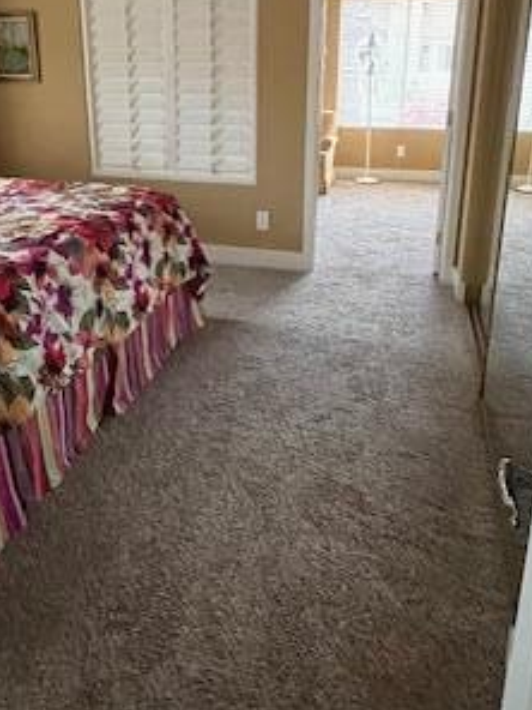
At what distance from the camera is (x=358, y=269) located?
4167 millimetres

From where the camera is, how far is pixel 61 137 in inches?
164

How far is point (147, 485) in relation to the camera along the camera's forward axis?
7.25ft

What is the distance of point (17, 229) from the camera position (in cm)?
226

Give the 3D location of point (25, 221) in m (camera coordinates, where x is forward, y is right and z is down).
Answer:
(2.35, -0.97, -0.55)

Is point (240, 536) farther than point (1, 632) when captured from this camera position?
Yes

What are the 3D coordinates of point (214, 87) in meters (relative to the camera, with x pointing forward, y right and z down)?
(3.78, -0.34, -1.77)

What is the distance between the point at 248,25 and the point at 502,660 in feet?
11.1

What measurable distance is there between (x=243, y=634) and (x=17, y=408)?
0.86m

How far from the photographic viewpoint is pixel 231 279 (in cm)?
398

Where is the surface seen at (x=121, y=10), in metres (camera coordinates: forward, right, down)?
(3.67, -0.96, -2.29)

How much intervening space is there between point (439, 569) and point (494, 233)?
1759mm

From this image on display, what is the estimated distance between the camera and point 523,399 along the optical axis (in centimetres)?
240

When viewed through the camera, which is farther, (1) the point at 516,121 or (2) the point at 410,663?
(1) the point at 516,121

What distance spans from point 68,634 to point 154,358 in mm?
1346

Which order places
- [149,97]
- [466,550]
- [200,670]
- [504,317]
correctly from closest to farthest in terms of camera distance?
[200,670] < [466,550] < [504,317] < [149,97]

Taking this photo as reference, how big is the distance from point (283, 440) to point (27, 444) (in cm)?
94

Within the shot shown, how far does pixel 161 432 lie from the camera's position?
248 centimetres

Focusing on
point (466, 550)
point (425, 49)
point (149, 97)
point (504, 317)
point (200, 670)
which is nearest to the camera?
point (200, 670)

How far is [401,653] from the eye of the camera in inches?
68.0

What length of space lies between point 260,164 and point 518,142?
6.50ft

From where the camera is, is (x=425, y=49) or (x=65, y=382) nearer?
(x=65, y=382)

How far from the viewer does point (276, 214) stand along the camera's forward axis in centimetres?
407
